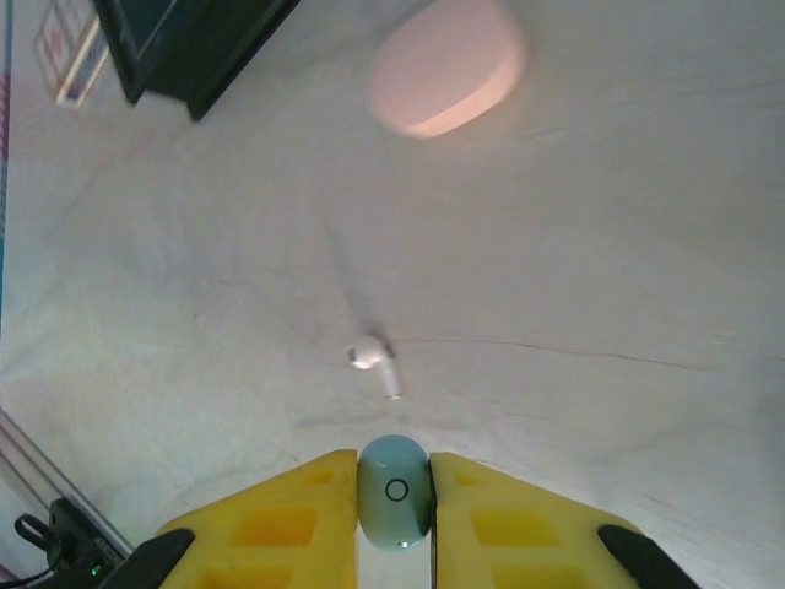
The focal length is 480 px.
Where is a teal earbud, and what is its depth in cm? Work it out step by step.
Pixel: (395, 503)
Edge pixels: (395, 435), (395, 550)
Apparent size = 550 - 435 = 115 px
Real size ~ 2.0 cm
Depth = focal length * real size / apparent size = 480 * 2.0 / 115 = 8.3 cm
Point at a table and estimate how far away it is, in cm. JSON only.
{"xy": [589, 270], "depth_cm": 17.4}
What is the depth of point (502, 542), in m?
0.07
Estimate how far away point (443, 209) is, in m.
0.21
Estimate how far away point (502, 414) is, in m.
0.20
